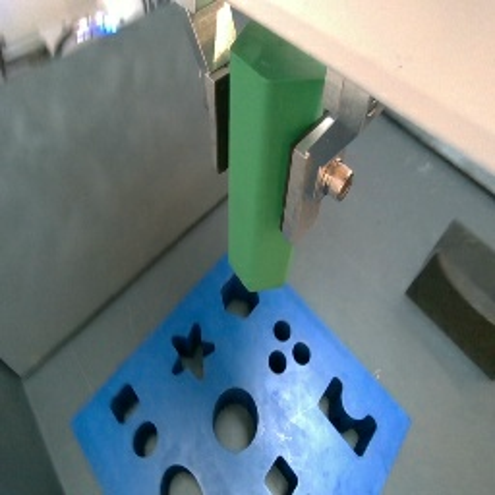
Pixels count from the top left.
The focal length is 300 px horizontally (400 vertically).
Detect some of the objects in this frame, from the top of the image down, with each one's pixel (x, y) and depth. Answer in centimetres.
dark brown block: [455, 287], 34.2 cm
blue shape sorting board: [323, 426], 28.2 cm

